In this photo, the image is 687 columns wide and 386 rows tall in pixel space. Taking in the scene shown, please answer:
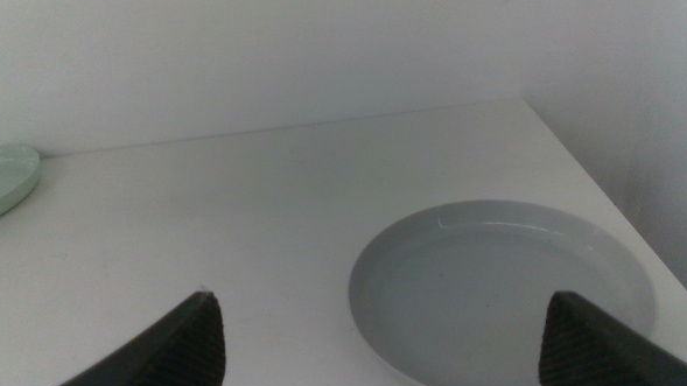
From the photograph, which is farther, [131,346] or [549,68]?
[549,68]

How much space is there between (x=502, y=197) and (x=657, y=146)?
0.261 meters

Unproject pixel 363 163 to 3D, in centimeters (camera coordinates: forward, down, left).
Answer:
(53.8, -3.0, -2.0)

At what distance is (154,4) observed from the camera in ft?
1.812

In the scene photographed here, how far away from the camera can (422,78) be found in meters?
0.609

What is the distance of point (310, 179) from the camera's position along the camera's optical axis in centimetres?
52.4

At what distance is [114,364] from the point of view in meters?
0.085

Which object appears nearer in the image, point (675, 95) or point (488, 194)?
point (488, 194)

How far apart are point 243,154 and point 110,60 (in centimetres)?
17.5

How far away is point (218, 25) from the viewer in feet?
1.857

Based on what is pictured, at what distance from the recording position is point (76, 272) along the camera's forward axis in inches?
16.91

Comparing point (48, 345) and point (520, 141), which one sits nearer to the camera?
point (48, 345)

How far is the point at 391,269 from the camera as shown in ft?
1.270

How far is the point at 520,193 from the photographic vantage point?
1.500 ft

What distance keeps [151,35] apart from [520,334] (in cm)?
47.3

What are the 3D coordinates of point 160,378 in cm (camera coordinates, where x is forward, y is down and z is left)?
(8.6, 3.0, 3.0)

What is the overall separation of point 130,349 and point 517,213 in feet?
1.193

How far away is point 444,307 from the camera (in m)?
0.349

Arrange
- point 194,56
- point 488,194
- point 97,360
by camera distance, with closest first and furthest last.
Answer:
point 97,360 < point 488,194 < point 194,56

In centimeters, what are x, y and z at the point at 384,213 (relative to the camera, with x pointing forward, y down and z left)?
(45.4, 1.8, -3.5)

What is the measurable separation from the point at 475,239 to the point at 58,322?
1.021 ft

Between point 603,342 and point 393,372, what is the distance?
0.210 meters

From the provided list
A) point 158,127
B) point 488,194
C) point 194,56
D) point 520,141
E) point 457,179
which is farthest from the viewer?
point 158,127
